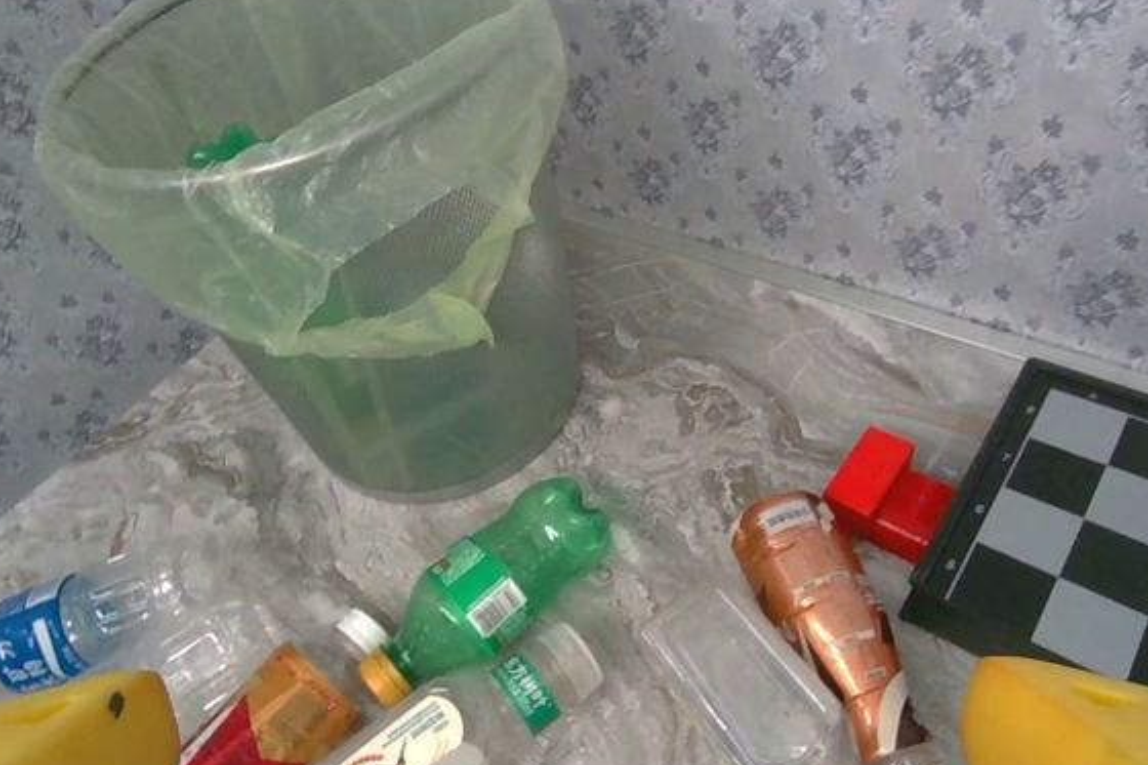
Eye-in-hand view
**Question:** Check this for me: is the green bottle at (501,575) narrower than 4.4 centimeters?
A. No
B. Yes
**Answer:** A

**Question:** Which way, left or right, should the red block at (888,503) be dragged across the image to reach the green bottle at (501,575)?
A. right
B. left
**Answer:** B

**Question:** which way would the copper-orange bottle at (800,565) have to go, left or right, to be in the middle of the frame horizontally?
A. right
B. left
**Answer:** B

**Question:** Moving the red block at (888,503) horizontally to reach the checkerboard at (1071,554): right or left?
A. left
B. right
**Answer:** B

